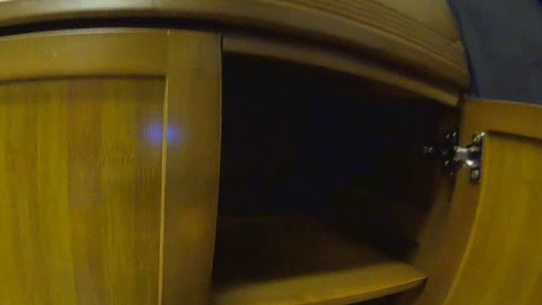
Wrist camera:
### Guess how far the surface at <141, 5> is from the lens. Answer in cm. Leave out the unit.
13.4

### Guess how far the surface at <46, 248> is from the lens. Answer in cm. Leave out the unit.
13.5

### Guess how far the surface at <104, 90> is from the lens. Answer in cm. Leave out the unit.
13.6

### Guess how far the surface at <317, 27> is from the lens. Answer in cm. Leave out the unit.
17.1

